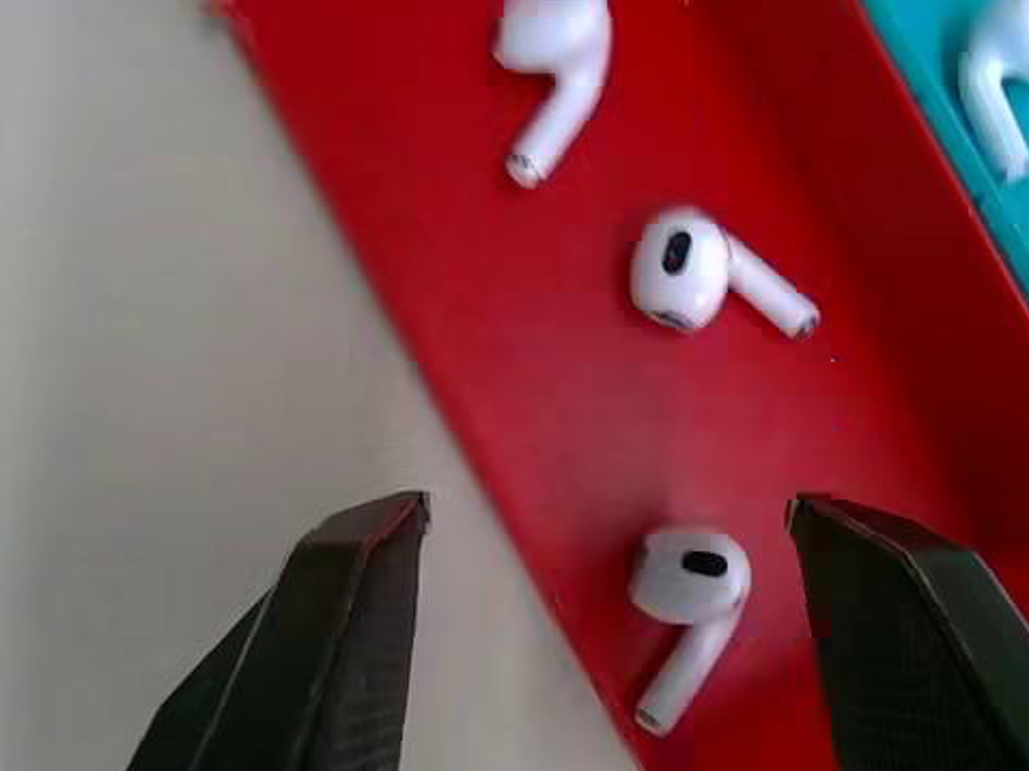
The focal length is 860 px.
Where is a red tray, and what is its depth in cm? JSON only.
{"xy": [758, 108], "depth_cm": 18.5}
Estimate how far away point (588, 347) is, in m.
0.174
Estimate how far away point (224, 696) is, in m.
0.063
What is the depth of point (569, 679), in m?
0.163
